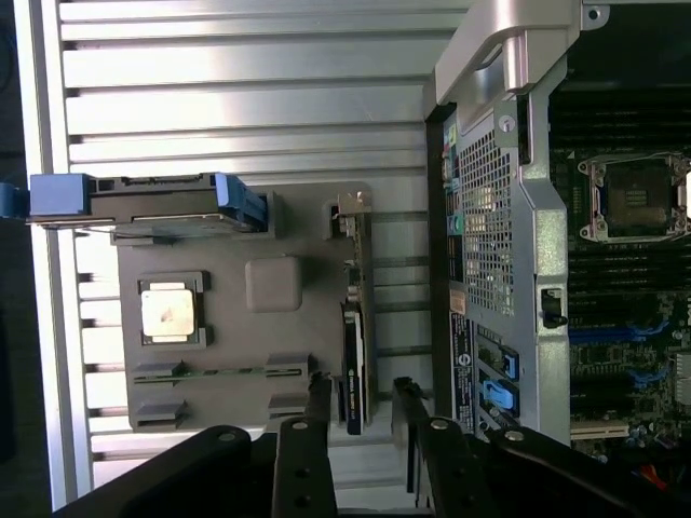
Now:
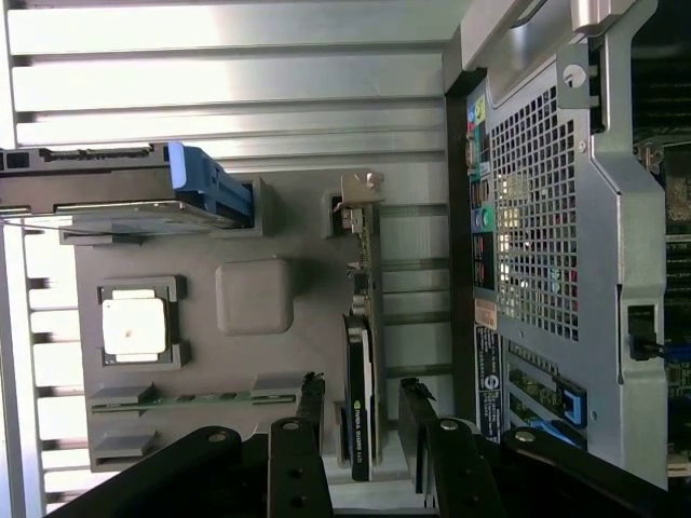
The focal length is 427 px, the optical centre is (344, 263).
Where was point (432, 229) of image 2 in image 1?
[415, 232]
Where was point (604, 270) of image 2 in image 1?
[526, 264]
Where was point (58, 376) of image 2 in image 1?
[102, 355]
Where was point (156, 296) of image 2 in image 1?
[185, 287]
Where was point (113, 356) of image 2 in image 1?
[150, 337]
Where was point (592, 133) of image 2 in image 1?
[520, 164]
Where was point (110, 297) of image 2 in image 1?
[148, 288]
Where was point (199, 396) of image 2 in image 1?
[221, 371]
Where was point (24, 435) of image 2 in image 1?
[74, 404]
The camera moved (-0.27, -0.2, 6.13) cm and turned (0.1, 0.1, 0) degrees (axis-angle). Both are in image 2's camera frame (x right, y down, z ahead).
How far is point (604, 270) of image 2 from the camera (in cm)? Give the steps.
Same point in image 1: (526, 264)
Lens distortion: small
Without the rotation = (526, 264) rotated by (-0.1, -0.1, 0) degrees = (525, 265)
Disparity in x = 525 - 604 = -79 px
Pixels from centre = 525 - 344 = 181 px
Depth = (focal length * move right - pixels from centre * move ahead) / disparity = (427 * (-0.27) - 181 * 6.13) / (-79) = (-115.29 - 1109.53) / (-79) = -1224.82 / (-79) = 15.5 cm
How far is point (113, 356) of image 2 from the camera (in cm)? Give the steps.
Same point in image 1: (150, 337)
Lens distortion: small
Without the rotation = (150, 337) rotated by (-0.1, -0.1, 0) degrees = (149, 338)
Disparity in x = 149 - 113 = 36 px
Pixels from centre = 149 - 344 = -195 px
Depth = (focal length * move right - pixels from centre * move ahead) / disparity = (427 * (-0.27) - (-195) * 6.13) / 36 = (-115.29 - (-1195.35)) / 36 = 1080.06 / 36 = 30.0 cm
